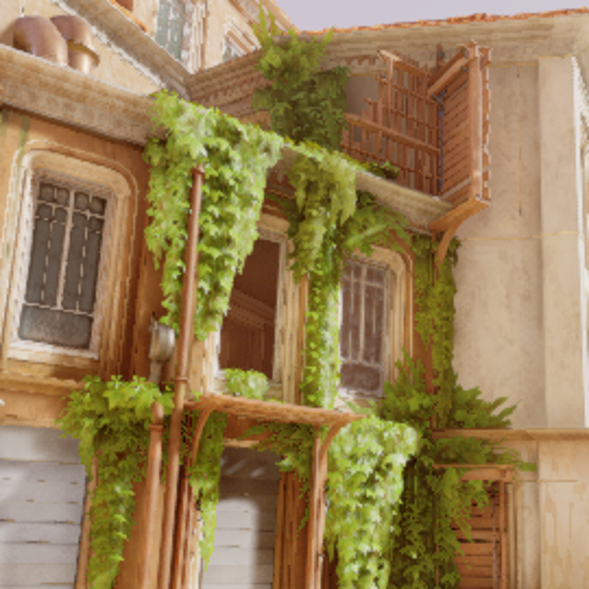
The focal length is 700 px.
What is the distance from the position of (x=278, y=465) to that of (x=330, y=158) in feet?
17.5

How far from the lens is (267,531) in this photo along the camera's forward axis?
11022mm

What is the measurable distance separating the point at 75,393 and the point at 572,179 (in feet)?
32.5

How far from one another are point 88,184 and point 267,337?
7.61 meters

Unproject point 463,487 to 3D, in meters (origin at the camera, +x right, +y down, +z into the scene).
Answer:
(3.08, 3.52, 12.01)

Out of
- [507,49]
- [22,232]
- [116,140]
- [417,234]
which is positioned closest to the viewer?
[22,232]

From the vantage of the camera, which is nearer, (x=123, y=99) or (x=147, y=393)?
(x=147, y=393)

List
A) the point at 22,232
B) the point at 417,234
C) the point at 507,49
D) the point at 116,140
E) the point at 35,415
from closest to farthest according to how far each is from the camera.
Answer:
1. the point at 35,415
2. the point at 22,232
3. the point at 116,140
4. the point at 417,234
5. the point at 507,49

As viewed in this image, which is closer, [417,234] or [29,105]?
[29,105]

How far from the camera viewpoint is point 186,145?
37.9ft

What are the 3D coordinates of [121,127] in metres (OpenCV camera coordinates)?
(-2.56, -2.44, 11.67)

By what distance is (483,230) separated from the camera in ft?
45.6

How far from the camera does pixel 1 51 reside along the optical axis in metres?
10.8

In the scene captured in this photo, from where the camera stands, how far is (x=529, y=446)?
12.0 metres

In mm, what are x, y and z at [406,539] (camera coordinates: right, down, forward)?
(1988, 4339, 11638)

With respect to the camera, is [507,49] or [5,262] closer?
[5,262]

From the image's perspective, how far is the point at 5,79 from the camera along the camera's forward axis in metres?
11.1

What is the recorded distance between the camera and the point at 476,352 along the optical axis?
13.0 m

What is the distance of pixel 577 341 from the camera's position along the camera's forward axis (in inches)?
491

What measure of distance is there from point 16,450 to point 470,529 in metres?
7.41

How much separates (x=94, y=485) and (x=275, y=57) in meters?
9.79

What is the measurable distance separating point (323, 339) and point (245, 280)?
16.6ft

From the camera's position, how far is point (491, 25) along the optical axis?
14.7 meters
